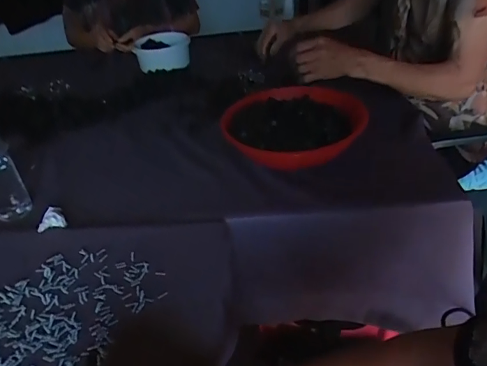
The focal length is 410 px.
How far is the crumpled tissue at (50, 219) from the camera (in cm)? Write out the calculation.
Endpoints: (39, 224), (67, 224)
Physical size ~ 4.4 cm
Size in pixels = 67 - 39 = 28 px
Depth = focal length * physical size / size in pixels = 410 * 4.4 / 28 = 64.4 cm
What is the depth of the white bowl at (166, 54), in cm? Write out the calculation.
Endpoints: (132, 51), (189, 51)
Physical size ~ 15.8 cm
Size in pixels = 189 - 132 = 57 px
Depth = focal length * physical size / size in pixels = 410 * 15.8 / 57 = 113.6 cm
